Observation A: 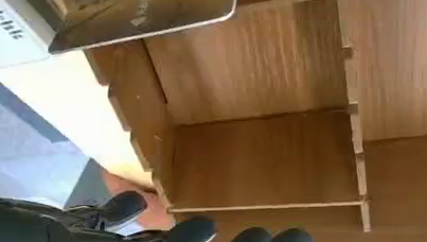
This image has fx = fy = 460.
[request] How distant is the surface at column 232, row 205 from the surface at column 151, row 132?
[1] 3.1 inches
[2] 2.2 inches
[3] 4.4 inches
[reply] [2] 2.2 inches
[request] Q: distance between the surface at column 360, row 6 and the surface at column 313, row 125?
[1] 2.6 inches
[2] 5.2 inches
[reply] [1] 2.6 inches
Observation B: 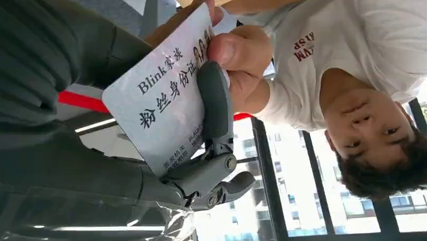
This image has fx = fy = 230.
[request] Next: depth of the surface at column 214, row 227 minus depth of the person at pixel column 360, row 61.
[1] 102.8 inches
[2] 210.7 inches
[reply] [1] 102.8 inches
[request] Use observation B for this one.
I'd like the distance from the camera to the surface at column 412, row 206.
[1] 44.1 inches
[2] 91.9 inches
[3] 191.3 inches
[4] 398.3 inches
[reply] [2] 91.9 inches
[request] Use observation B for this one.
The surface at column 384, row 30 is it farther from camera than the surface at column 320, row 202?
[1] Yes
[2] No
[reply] [2] No
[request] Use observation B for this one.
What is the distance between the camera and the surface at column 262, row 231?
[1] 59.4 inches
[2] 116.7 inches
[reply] [2] 116.7 inches
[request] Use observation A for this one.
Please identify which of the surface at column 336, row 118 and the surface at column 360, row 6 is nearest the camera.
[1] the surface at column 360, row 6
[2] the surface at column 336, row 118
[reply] [1] the surface at column 360, row 6
